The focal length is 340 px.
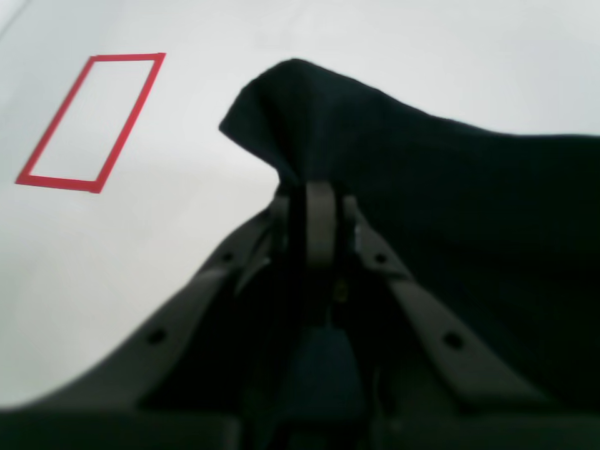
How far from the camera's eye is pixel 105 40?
0.422 meters

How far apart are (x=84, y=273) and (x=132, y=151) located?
0.118m

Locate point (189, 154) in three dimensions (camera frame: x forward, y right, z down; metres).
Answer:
(0.300, -0.097, -0.062)

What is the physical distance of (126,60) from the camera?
0.392 m

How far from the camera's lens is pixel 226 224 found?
258mm

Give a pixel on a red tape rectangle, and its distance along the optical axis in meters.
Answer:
(90, 122), 0.349 meters

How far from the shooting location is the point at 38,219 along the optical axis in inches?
11.86

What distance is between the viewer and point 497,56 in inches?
11.03

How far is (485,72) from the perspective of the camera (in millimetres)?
275

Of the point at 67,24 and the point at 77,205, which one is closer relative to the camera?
the point at 77,205

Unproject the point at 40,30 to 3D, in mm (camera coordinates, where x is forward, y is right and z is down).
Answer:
(468, -356, -267)

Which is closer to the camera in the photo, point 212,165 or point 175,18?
point 212,165

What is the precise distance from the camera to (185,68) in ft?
1.185

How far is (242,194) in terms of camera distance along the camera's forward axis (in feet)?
0.880

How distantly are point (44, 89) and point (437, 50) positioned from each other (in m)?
0.430

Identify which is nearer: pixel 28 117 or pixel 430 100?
pixel 430 100

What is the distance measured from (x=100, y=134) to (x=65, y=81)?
12.1 centimetres

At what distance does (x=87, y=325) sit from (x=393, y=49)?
339 mm
